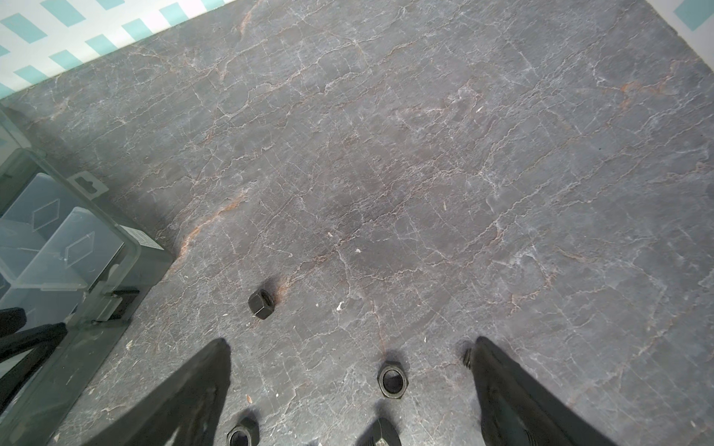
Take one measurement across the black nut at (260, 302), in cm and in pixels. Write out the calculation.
Physical span ≈ 2.1 cm
Opposite edges: (253, 293), (270, 314)
Span in pixels = √((270 − 253)² + (314 − 293)²) = 27 px
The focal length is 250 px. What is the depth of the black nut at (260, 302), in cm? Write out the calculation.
Depth = focal length × physical span ÷ span in pixels = 250 × 2.1 ÷ 27 = 19.4 cm
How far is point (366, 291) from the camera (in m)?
0.214
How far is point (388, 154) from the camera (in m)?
0.246
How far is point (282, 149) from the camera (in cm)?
26.6
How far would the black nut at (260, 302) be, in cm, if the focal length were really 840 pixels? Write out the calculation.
Depth = focal length × physical span ÷ span in pixels = 840 × 2.1 ÷ 27 = 65.3 cm
